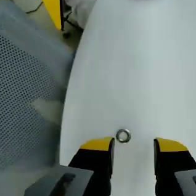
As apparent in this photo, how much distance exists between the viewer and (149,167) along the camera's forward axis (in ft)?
0.47

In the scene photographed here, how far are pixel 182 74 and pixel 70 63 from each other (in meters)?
0.18

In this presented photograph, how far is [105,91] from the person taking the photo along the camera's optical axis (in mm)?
182

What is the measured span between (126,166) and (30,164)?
15.3cm

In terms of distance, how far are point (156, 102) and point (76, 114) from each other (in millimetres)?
112

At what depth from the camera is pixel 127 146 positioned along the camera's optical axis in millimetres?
158

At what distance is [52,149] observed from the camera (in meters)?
0.19

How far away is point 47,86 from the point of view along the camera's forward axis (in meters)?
0.19

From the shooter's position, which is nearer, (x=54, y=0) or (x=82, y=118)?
(x=54, y=0)

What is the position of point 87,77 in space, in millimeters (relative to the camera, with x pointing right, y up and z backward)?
(-17, 29, -194)

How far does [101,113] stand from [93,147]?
85 millimetres

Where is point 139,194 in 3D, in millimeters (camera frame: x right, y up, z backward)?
(46, -134, -136)

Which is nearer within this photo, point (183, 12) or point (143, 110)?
point (143, 110)

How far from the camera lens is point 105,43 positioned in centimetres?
20.3

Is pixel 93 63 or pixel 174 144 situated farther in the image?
pixel 93 63

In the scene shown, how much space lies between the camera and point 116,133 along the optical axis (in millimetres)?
164

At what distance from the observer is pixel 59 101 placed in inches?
8.07
